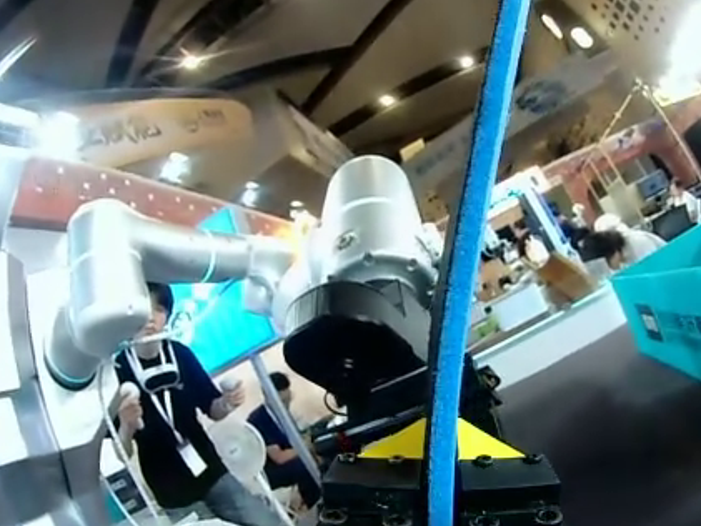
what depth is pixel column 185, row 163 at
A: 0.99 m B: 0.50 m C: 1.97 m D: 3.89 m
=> D
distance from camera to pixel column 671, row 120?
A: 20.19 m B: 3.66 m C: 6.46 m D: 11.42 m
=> B
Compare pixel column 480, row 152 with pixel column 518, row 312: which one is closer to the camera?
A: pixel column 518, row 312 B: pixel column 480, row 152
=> B
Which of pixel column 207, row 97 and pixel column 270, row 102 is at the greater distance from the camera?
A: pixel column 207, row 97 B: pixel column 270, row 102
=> B
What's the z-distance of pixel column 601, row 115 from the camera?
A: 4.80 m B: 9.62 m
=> A
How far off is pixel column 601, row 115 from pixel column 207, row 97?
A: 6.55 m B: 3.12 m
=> A
